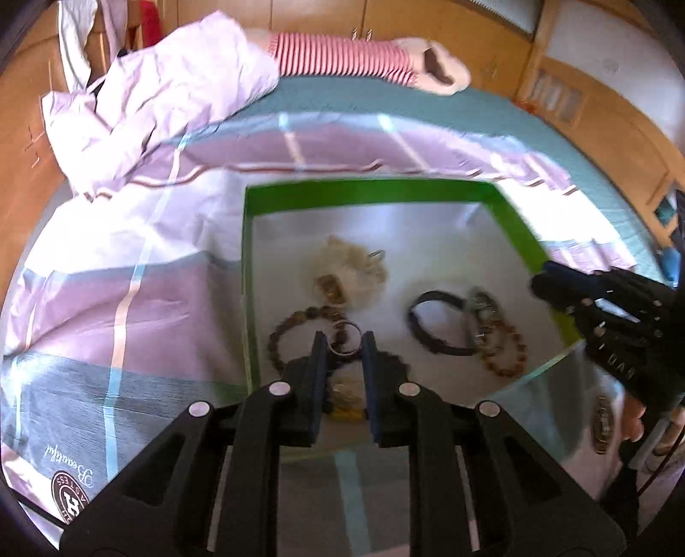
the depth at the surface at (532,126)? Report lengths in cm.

The range from the camera to the surface at (532,126) is 81.9cm.

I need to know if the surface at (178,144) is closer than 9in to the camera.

no

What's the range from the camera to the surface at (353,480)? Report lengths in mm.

The distance between the lens and the surface at (353,480) is 148mm.

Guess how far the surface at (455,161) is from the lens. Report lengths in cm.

The depth of the surface at (455,161) is 42.1cm.

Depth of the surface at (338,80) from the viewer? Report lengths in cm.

The surface at (338,80) sits 68.8cm from the camera.

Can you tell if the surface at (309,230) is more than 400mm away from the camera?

no

